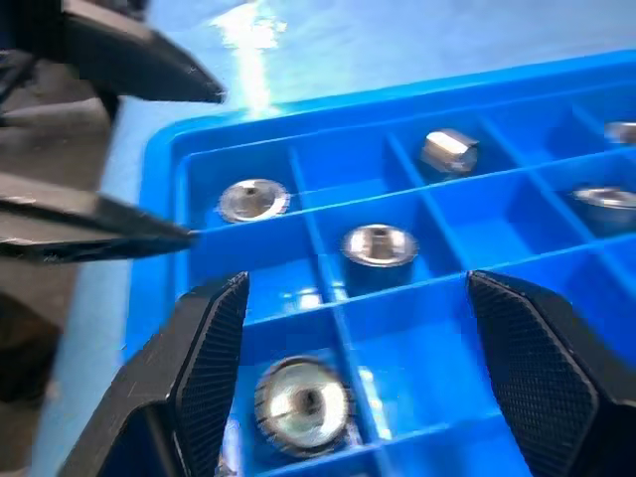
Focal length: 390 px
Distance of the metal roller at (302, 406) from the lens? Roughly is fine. 14 cm
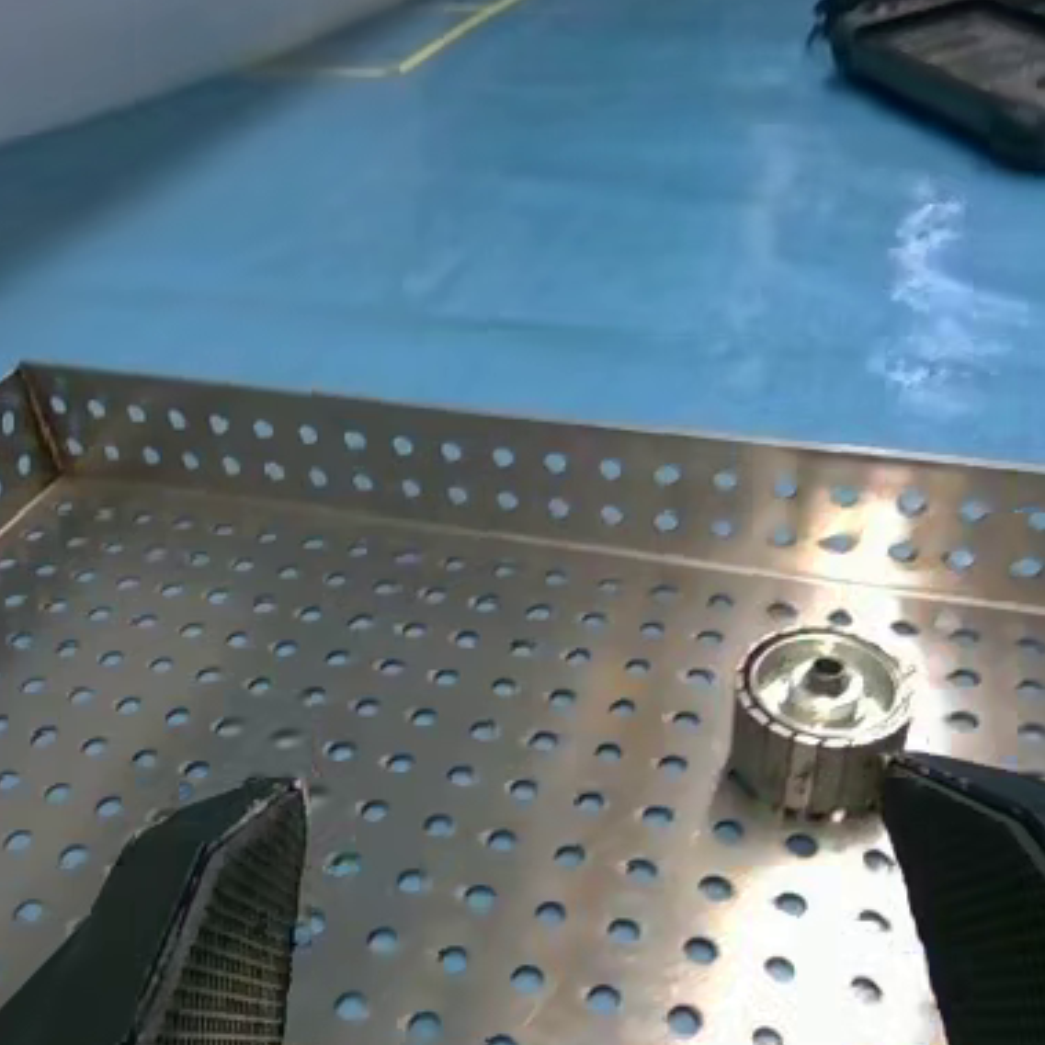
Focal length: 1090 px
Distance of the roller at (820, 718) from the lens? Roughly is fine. 21 cm
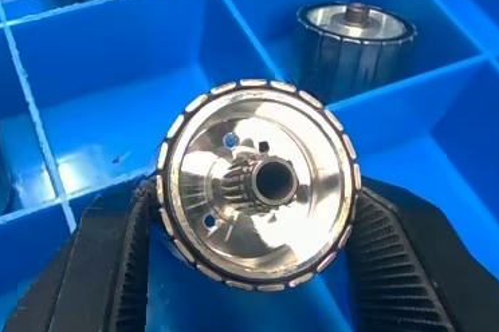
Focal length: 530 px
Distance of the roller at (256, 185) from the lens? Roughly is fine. 9 cm
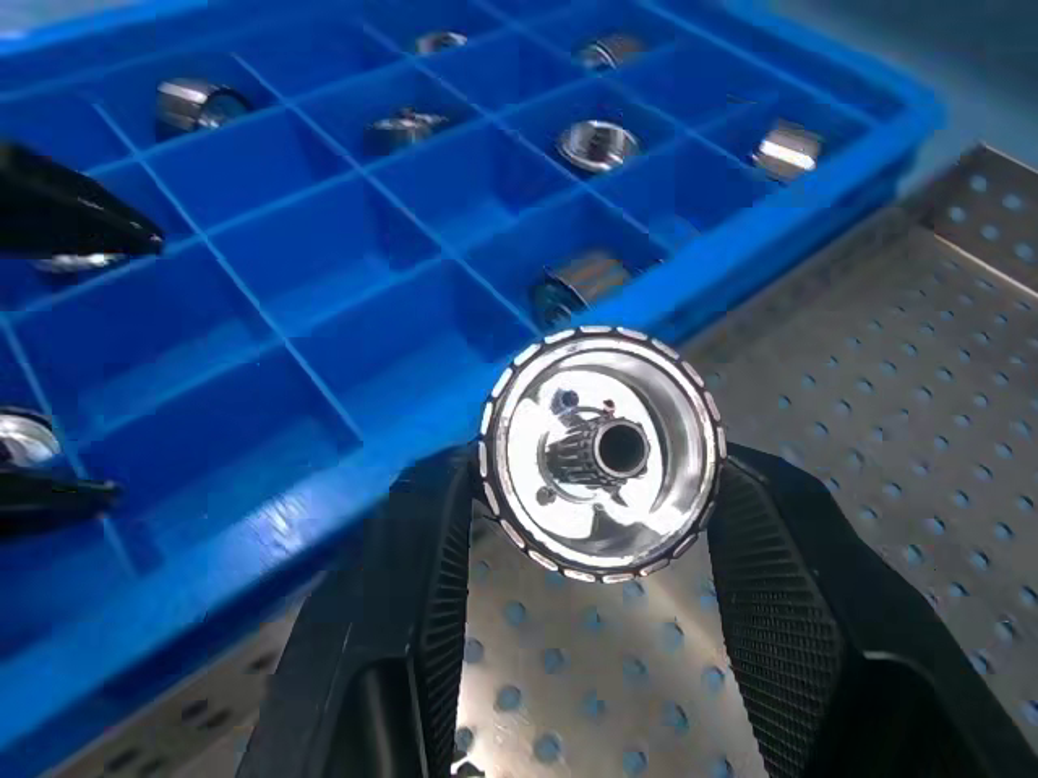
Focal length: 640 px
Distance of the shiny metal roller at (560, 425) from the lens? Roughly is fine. 10 cm
